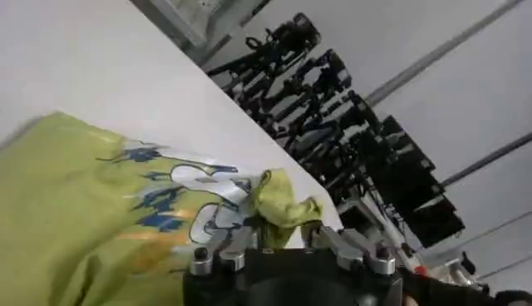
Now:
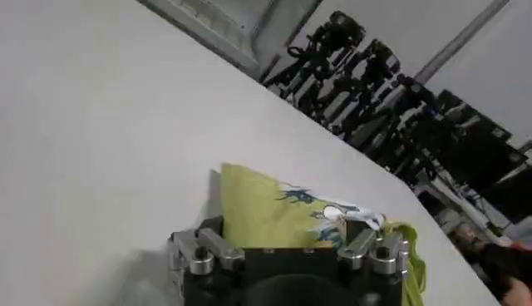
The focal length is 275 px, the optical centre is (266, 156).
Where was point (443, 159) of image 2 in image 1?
[376, 179]
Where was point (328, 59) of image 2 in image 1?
[283, 57]
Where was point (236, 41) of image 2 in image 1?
[189, 16]
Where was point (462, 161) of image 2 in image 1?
[392, 184]
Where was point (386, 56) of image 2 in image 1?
[338, 69]
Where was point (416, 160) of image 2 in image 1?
[352, 176]
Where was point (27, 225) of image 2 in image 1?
out of view
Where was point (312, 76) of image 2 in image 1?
[263, 70]
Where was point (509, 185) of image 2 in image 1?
[427, 213]
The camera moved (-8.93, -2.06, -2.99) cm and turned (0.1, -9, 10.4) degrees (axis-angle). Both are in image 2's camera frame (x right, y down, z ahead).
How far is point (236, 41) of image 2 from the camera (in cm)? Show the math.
Match in image 1: (189, 16)
Lens distortion: small
Corrected for the turn = (189, 16) rotated by (-0.1, 9, -10.4) degrees = (211, 34)
Shift in x = 211 - 236 = -25 px
Pixels from centre = 211 - 266 = -55 px
Depth = (focal length * move right - pixels from centre * move ahead) / shift = (275 * (-8.93) - (-55) * (-2.99)) / (-25) = (-2455.75 - 164.45) / (-25) = -2620.2 / (-25) = 104.8 cm
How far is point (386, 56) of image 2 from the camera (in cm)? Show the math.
Match in image 1: (338, 69)
Lens distortion: small
Corrected for the turn = (338, 69) rotated by (-0.1, 9, -10.4) degrees = (368, 49)
Shift in x = 368 - 386 = -18 px
Pixels from centre = 368 - 266 = 102 px
Depth = (focal length * move right - pixels from centre * move ahead) / shift = (275 * (-8.93) - 102 * (-2.99)) / (-18) = (-2455.75 - (-304.98)) / (-18) = -2150.77 / (-18) = 119.5 cm
